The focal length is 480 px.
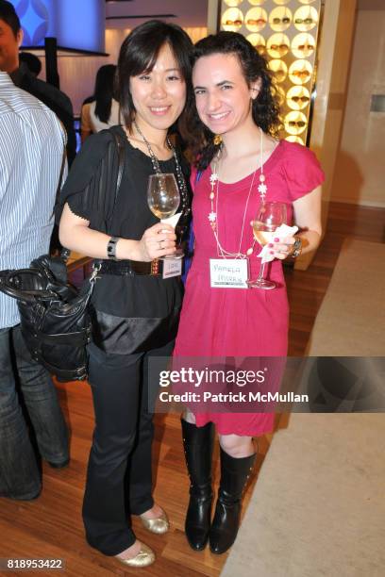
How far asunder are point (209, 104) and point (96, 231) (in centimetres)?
55

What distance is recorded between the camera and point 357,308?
13.9 feet

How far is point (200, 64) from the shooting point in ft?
4.89

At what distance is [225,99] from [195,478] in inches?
54.1

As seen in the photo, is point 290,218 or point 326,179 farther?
point 326,179

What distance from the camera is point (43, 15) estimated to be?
4277mm

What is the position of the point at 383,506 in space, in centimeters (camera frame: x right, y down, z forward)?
(84, 96, 209)

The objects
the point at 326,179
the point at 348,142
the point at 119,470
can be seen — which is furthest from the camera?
the point at 348,142

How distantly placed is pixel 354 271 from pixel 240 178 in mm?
3967

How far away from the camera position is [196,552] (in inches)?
71.8

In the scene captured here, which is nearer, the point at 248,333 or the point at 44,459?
the point at 248,333

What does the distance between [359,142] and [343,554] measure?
7708mm

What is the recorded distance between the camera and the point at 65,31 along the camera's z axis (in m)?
4.51

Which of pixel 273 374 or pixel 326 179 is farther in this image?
pixel 326 179

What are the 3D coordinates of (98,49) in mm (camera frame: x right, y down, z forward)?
(-1000, -2549, 5074)

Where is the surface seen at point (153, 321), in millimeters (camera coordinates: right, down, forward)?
(-122, 101, 1483)

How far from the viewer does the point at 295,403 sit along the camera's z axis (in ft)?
9.29

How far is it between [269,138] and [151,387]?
96 cm

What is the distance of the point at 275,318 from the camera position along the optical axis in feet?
5.25

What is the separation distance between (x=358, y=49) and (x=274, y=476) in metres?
7.74

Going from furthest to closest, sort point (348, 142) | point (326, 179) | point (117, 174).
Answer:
point (348, 142), point (326, 179), point (117, 174)

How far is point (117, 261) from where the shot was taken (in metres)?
1.42

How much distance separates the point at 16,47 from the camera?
2.38m
